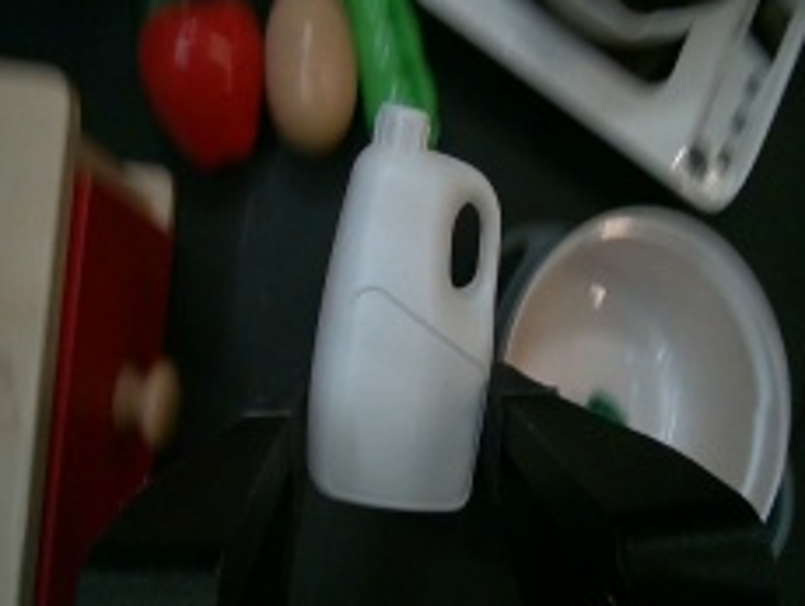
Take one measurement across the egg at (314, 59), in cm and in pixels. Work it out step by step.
Actual size ≈ 3.6 cm
Edges: (267, 59), (355, 59)
Size in pixels = 355 − 267 = 88 px
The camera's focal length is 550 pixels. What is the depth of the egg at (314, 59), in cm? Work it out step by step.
Depth = focal length × actual size / size in pixels = 550 × 3.6 / 88 = 22.5 cm
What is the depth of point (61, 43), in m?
0.249
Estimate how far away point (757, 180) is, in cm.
25.8
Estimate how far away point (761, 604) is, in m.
0.070
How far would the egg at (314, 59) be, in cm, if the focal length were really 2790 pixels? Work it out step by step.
Depth = focal length × actual size / size in pixels = 2790 × 3.6 / 88 = 114.1 cm
